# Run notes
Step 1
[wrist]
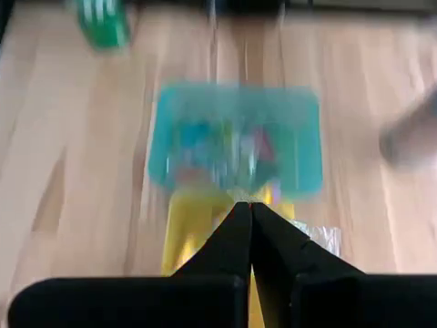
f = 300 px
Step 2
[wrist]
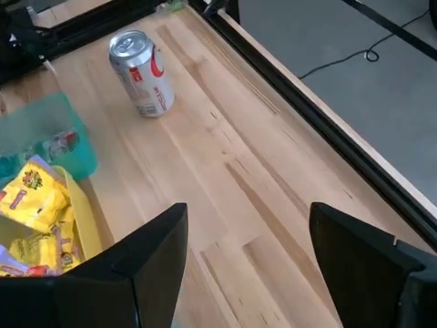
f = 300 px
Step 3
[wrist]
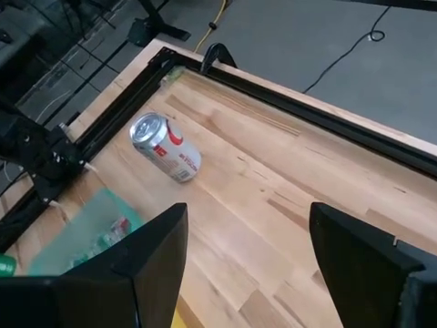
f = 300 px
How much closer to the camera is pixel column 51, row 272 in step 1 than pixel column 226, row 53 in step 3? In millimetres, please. 308 mm
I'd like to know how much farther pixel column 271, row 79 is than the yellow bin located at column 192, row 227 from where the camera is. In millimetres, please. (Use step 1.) 101 mm
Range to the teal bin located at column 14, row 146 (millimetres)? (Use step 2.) 467 mm
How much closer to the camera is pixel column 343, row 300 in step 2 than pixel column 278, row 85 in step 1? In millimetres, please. 346 mm
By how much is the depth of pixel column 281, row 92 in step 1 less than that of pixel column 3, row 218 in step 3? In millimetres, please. 313 mm
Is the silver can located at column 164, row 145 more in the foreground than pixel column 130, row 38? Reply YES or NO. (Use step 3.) YES
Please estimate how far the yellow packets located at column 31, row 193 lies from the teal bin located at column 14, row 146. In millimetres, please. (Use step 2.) 159 mm
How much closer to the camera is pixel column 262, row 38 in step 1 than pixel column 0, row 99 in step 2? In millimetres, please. 100 mm
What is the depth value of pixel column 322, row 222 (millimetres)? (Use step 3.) 93 mm
